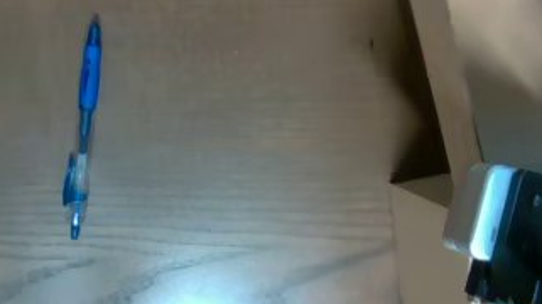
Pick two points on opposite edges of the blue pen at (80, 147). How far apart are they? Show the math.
Real size ≈ 14.9 cm
Edge pixels: (71, 238), (93, 17)
Size in the image = √((93 - 71)² + (238 - 17)²) = 222 px
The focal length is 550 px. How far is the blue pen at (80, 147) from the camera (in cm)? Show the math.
Distance from the camera = focal length · real size / size in the image = 550 · 14.9 / 222 = 36.9 cm
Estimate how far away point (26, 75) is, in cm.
35.7
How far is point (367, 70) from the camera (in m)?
0.382
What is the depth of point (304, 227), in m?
0.395
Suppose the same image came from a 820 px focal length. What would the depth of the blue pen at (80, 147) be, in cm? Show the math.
Distance from the camera = focal length · real size / size in the image = 820 · 14.9 / 222 = 55.0 cm
